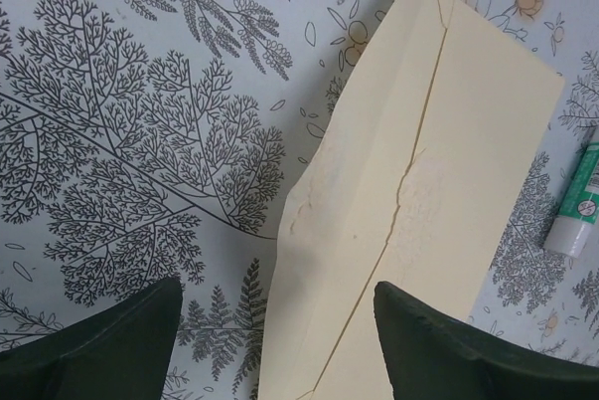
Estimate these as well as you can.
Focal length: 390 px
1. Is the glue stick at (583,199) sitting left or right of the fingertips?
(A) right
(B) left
A
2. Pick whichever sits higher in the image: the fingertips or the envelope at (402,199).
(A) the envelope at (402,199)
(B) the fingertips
A
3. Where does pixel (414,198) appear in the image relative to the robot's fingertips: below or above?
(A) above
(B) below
A
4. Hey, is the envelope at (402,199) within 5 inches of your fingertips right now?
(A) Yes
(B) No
A
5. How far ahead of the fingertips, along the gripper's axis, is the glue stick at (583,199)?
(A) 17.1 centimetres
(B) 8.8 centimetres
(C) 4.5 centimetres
B
